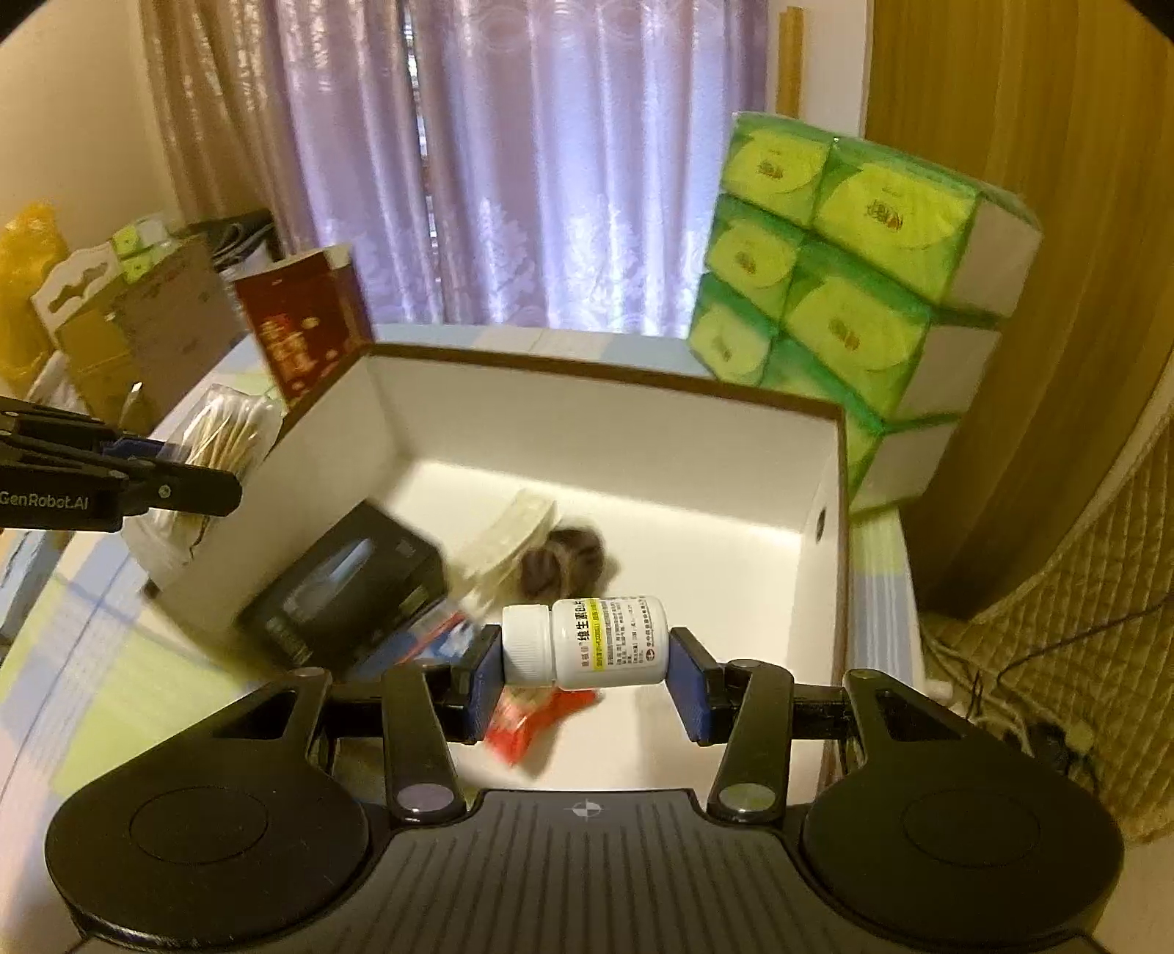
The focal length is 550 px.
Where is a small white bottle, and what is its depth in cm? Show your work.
Location: (577, 643)
Edges: (584, 599), (587, 687)
Span in pixels = √((587 − 584)² + (687 − 599)²) = 88 px
Real span ≈ 2.3 cm
Distance from the camera = focal length × real span / span in pixels = 550 × 2.3 / 88 = 14.4 cm
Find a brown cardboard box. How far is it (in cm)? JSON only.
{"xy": [165, 329], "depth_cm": 94.1}
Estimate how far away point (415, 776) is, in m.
0.061
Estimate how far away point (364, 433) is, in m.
0.406
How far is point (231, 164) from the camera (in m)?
1.199
